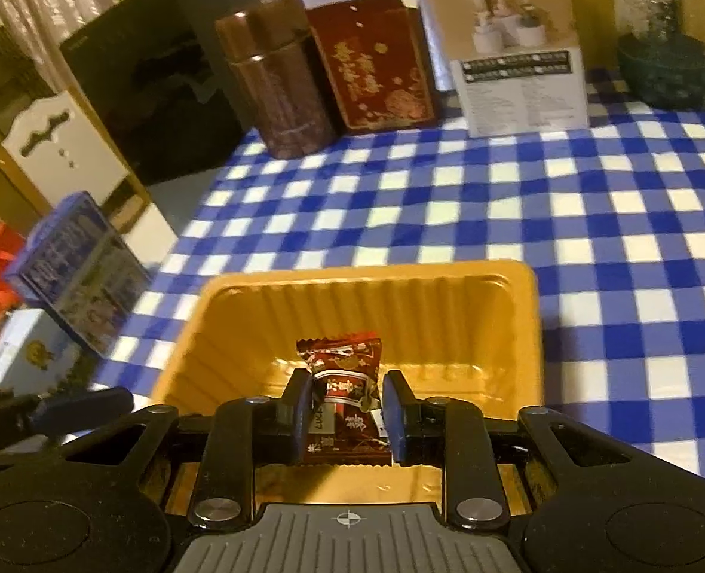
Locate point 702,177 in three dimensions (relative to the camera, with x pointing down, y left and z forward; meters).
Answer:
(-0.094, -0.316, 0.300)

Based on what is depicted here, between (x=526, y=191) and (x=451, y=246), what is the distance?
0.298ft

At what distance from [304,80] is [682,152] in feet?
1.369

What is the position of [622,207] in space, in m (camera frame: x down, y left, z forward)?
(-0.063, -0.222, 0.315)

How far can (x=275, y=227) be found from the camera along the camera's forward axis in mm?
443

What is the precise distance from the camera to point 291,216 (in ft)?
1.469

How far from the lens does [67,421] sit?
0.170 m

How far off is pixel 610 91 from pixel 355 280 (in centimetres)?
41.5

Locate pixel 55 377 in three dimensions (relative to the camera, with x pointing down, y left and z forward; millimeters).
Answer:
(168, 534, 663)

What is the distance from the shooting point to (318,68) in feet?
1.569

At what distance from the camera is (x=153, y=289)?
0.432 meters

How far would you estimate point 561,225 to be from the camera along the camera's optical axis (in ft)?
1.071

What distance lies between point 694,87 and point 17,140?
147.4 centimetres

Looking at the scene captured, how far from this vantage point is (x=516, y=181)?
38.0 centimetres

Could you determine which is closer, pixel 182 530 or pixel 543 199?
pixel 182 530

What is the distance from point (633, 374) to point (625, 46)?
1.202 ft

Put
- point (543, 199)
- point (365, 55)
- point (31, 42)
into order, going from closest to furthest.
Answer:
point (543, 199) < point (365, 55) < point (31, 42)

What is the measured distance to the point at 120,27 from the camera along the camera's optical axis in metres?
0.603

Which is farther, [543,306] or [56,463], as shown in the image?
[543,306]

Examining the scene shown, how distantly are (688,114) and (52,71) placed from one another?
2273 mm

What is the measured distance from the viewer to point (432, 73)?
465 millimetres

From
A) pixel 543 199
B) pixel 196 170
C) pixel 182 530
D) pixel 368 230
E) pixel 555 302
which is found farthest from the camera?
pixel 196 170
